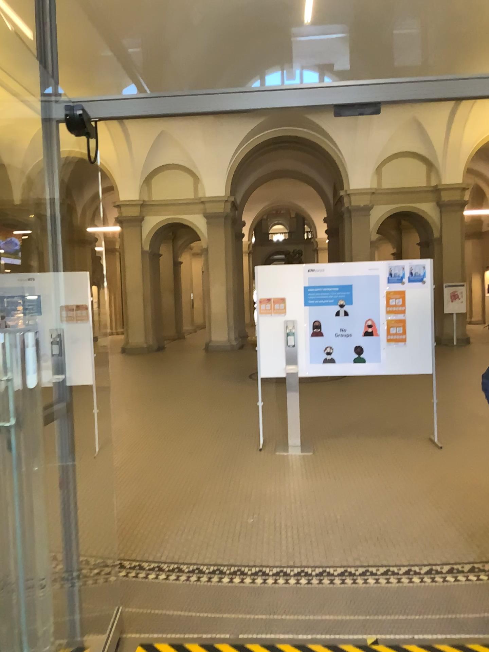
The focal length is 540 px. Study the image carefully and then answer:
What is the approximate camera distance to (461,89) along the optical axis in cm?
233

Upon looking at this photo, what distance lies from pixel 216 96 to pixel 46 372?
1472 mm

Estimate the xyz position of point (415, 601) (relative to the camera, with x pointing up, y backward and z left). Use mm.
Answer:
(-1405, -2699, -855)

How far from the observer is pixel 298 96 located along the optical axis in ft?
7.75

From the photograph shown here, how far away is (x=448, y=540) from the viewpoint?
3379 millimetres

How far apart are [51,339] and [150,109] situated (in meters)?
1.30

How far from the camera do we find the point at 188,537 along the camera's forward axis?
356 centimetres

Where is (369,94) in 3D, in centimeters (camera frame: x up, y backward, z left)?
(98, -236, -55)

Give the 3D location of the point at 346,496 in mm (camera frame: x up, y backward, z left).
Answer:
(-1374, -4191, -796)

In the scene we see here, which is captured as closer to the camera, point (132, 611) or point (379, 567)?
point (132, 611)

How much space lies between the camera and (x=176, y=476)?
189 inches

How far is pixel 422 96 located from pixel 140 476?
12.4 feet

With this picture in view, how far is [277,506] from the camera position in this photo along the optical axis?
404cm

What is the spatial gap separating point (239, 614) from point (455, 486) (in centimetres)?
233

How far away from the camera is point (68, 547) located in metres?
1.98

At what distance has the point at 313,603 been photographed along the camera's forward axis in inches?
107

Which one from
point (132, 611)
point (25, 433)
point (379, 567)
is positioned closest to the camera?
point (25, 433)

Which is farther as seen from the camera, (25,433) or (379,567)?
(379,567)

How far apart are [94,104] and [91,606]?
2.45 meters

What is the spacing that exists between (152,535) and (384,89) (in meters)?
3.00

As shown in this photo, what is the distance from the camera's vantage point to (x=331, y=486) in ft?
14.6

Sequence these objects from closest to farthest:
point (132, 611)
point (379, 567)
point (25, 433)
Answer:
point (25, 433) → point (132, 611) → point (379, 567)
